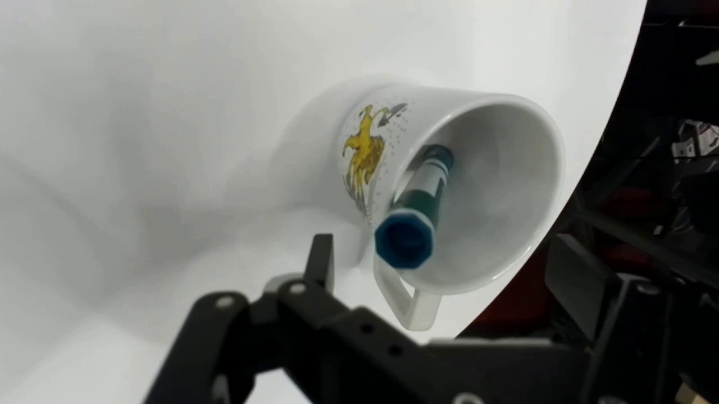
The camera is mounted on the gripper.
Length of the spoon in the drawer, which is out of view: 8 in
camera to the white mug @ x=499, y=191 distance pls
~231 mm
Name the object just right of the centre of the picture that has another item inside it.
It is a white mug with a yellow design on its side.
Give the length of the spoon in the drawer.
8 in
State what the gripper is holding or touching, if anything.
Nothing that can be seen.
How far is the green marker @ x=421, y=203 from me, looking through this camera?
~155 mm
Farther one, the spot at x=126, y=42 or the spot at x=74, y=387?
the spot at x=74, y=387
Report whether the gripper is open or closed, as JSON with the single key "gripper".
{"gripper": "open"}
